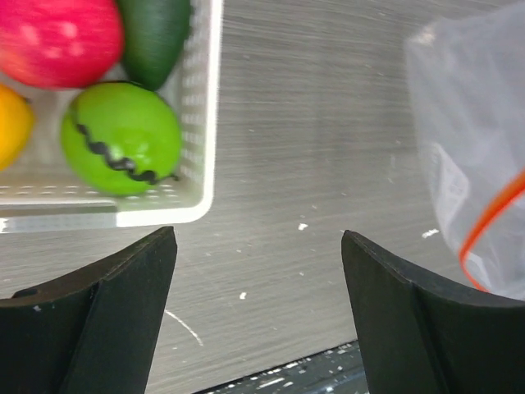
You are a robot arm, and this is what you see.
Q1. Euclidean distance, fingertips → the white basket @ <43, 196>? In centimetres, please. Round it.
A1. 18 centimetres

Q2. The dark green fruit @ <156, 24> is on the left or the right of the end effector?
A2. Left

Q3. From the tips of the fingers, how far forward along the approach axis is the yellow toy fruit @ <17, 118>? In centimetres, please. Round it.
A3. 8 centimetres

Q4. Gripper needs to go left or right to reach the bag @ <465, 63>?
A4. Right

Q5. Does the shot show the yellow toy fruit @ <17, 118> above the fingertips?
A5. Yes

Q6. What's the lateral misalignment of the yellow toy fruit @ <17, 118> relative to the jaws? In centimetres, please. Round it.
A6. Left 15 centimetres

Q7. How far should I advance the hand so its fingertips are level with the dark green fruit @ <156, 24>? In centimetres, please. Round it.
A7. 15 centimetres

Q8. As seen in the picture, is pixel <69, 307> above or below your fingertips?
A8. Below

